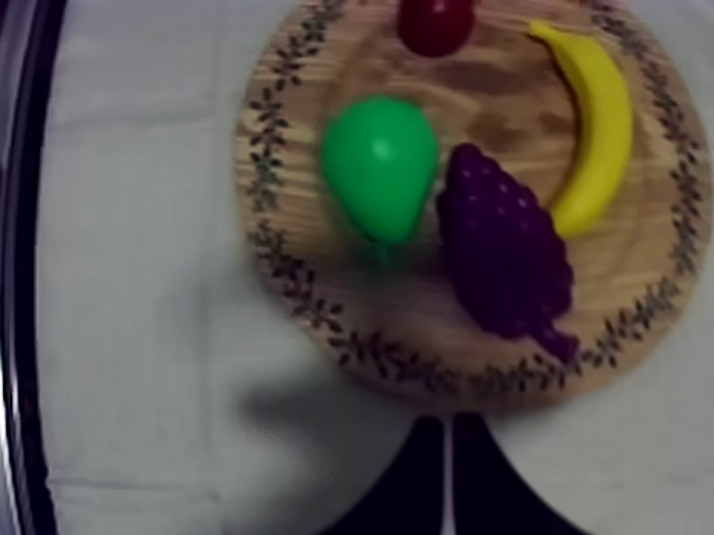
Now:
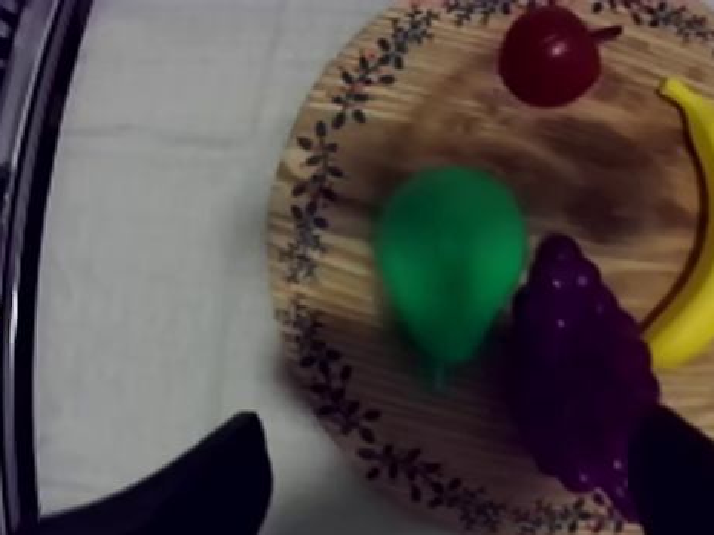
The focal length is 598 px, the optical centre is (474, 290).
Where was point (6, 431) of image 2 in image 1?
[12, 402]
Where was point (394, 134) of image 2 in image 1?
[324, 90]
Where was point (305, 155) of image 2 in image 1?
[257, 114]
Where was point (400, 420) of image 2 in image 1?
[360, 310]
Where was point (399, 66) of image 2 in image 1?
[321, 40]
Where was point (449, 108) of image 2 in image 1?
[364, 67]
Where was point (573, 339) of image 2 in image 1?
[487, 211]
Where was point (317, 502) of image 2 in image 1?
[300, 399]
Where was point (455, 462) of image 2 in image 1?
[413, 339]
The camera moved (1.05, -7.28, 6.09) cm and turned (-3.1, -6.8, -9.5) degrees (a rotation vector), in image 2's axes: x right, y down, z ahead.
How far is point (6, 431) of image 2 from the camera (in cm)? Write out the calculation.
Match in image 1: (12, 402)
Lens distortion: too large to triangulate
Depth ≈ 25.7 cm
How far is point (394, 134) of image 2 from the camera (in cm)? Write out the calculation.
Match in image 1: (324, 90)
Lens distortion: too large to triangulate
Depth ≈ 27.0 cm
